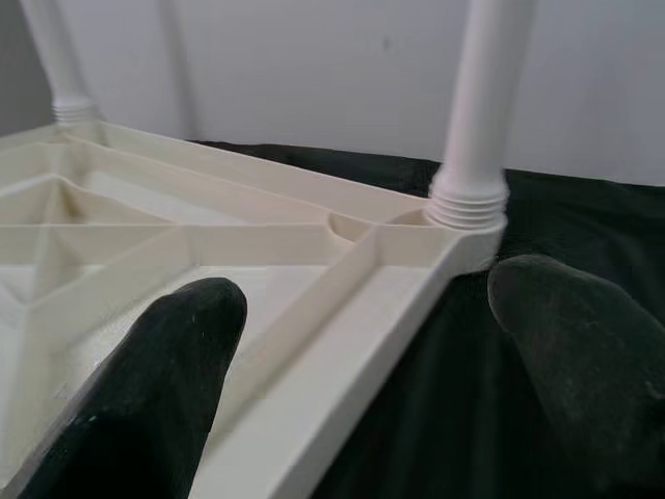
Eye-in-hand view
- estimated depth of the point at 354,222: 29.4 cm
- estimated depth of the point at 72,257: 28.6 cm
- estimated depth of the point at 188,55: 55.6 cm
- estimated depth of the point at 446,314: 25.4 cm
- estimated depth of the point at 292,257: 29.4 cm
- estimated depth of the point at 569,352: 7.2 cm
